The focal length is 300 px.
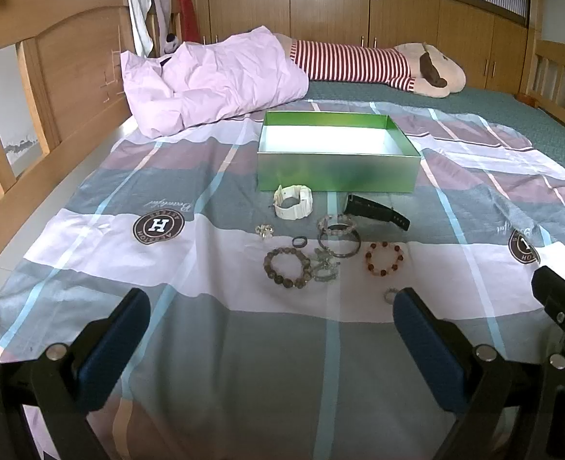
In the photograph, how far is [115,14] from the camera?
537mm

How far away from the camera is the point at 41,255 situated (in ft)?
1.161

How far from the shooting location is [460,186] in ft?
1.650

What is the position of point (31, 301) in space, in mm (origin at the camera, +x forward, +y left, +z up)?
(289, 337, -107)

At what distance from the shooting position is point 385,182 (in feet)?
1.555

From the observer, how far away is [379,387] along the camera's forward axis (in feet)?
0.809

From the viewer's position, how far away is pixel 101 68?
548 mm

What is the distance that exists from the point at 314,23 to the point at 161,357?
1409 mm

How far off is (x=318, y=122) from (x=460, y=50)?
123.2 centimetres

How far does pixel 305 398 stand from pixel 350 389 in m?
0.043

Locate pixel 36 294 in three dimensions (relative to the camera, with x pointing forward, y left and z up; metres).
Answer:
(0.299, 0.335, -0.098)

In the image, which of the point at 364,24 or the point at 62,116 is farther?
the point at 364,24

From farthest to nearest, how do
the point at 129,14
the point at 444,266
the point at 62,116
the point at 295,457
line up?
the point at 129,14
the point at 62,116
the point at 444,266
the point at 295,457

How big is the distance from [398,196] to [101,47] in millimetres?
747

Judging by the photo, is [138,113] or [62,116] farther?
[138,113]

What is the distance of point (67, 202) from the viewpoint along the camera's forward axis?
1.516 feet

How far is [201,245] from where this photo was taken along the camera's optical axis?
1.249 feet

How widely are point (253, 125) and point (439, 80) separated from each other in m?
0.824

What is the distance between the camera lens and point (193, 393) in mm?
239

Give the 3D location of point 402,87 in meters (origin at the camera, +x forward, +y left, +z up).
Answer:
(1.030, -0.489, 0.561)

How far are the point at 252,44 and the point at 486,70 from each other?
133.0cm

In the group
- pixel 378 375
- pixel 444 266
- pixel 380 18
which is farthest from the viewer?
pixel 380 18
